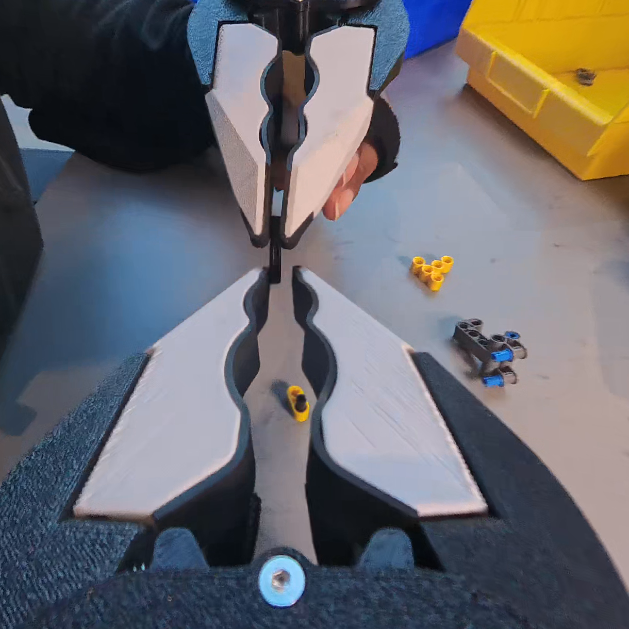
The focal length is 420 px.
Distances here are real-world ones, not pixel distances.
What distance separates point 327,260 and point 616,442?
174 millimetres

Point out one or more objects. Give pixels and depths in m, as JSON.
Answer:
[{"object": "thin black pin", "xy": [275, 254], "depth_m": 0.147}, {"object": "yellow bin", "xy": [622, 75], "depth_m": 0.479}, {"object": "grey table", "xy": [515, 203], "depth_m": 0.320}]

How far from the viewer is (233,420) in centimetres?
7.7

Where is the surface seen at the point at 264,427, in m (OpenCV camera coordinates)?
(-0.025, 0.053, 0.193)

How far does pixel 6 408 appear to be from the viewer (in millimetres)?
187

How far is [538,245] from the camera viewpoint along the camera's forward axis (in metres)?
0.290

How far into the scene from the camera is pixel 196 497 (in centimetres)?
6.5

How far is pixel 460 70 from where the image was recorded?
0.472 m

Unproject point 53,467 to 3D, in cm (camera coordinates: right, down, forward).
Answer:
(-4.4, 2.6, 6.7)

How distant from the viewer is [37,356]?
8.11 inches

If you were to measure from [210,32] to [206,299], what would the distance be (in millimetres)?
131

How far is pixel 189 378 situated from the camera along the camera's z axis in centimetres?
8.6

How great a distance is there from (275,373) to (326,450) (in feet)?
0.461

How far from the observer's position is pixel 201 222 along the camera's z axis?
0.923 feet
